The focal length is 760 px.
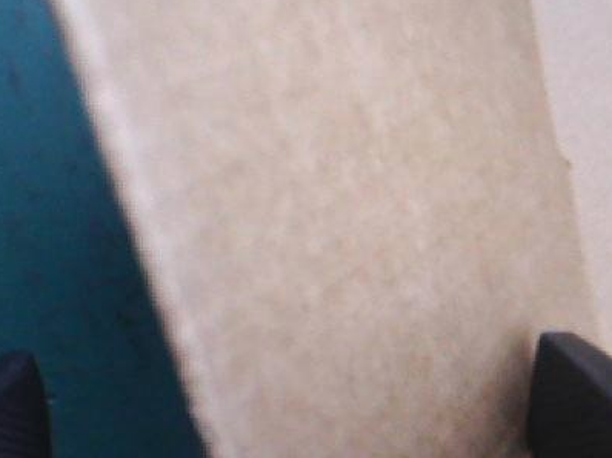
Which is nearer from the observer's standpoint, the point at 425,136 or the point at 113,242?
the point at 425,136

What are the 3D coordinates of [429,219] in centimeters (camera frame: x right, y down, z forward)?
(1.7, -0.1, 10.8)

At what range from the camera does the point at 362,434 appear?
0.090 metres

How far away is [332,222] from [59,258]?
11.0cm

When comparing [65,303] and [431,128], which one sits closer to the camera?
[431,128]

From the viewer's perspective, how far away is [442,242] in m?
0.111

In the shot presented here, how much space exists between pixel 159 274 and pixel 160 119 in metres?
0.014

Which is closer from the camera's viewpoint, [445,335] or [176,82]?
[176,82]

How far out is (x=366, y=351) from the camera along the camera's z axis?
0.092 meters

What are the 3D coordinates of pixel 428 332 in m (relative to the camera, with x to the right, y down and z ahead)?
(0.017, 0.014, 0.105)

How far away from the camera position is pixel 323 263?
0.281ft

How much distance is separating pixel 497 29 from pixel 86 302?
0.111 meters

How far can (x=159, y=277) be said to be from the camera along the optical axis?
0.066m

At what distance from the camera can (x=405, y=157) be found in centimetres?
10.4

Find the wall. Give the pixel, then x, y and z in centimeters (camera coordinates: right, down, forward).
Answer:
(332,175), at (0.3, -0.6, 8.9)

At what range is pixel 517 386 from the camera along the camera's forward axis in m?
0.129

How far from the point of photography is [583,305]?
16.6 centimetres

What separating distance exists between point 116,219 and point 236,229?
0.110 m
